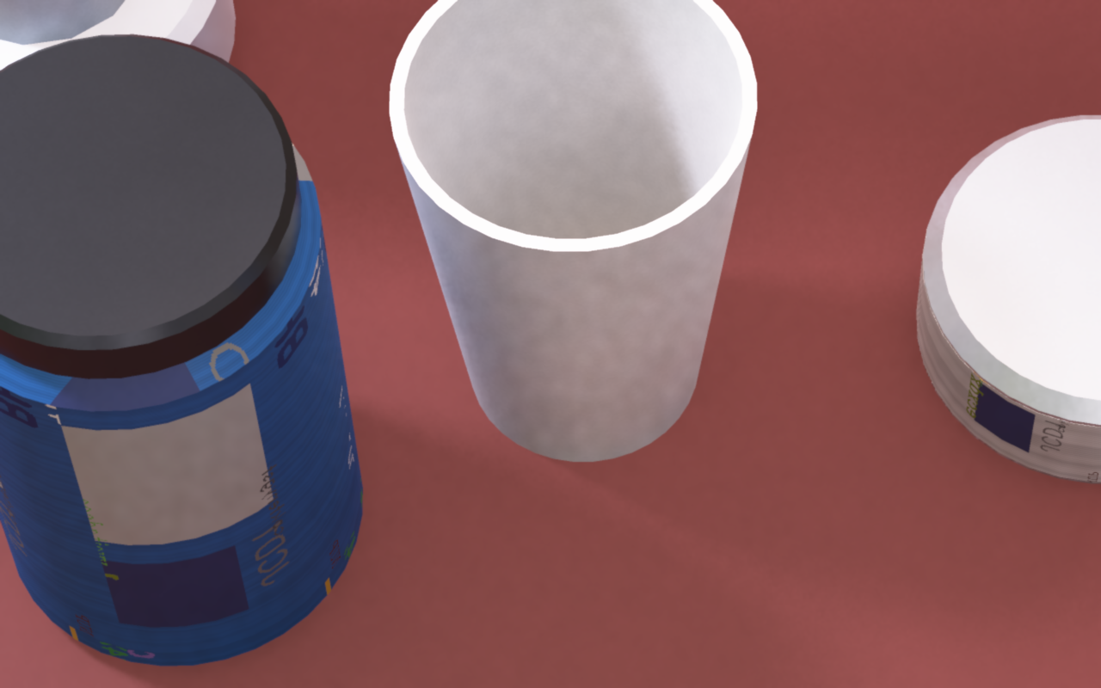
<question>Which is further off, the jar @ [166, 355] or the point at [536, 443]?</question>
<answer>point at [536, 443]</answer>
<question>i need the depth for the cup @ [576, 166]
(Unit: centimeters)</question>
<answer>83.0</answer>
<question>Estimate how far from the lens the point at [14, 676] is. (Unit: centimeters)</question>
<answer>81.2</answer>
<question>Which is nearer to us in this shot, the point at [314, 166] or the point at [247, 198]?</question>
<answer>point at [247, 198]</answer>
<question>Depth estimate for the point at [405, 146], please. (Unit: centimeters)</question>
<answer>75.2</answer>
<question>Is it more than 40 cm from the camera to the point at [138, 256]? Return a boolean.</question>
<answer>True</answer>
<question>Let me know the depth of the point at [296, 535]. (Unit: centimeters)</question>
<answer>78.0</answer>
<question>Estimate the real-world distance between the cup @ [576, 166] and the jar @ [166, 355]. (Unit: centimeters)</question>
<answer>15.9</answer>
